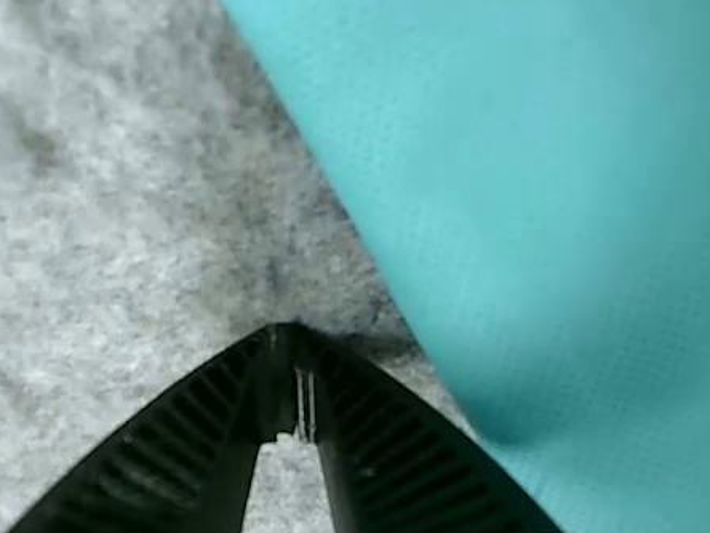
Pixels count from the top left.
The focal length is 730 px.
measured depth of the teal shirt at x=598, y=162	11.2 cm
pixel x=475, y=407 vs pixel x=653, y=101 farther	Pixel x=475, y=407
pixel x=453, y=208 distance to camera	11.4 cm
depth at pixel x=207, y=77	11.0 cm
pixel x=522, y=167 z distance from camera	11.2 cm
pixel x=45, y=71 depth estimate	10.8 cm
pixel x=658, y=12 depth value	10.2 cm
